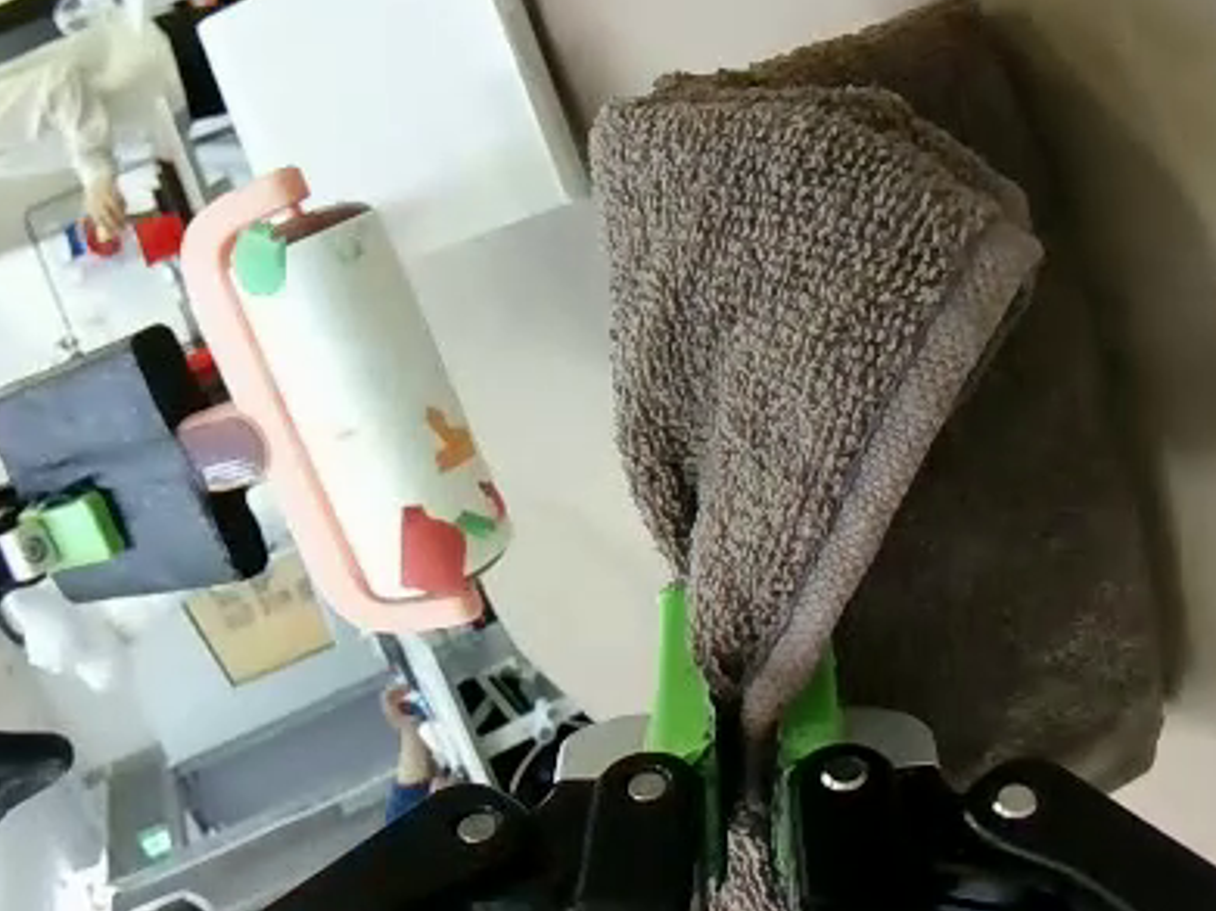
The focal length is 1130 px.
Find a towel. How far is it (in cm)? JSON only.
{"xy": [822, 439], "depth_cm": 11.5}
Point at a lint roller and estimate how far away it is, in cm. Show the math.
Position in the image: (309, 315)
Endpoints: (252, 184), (443, 627)
Size in pixels = sqrt((443 - 252)**2 + (627 - 184)**2) = 482 px
True size ~ 12.2 cm
Distance = focal length * true size / size in pixels = 1130 * 12.2 / 482 = 28.6 cm
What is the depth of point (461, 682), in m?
2.301
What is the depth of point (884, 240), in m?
0.113
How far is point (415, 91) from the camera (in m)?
0.362
